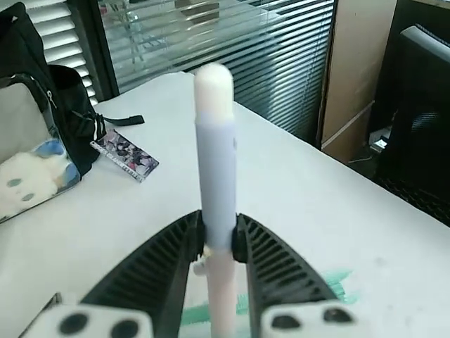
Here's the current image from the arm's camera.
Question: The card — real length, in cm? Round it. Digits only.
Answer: 9

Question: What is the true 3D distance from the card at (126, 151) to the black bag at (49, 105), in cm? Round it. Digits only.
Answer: 13

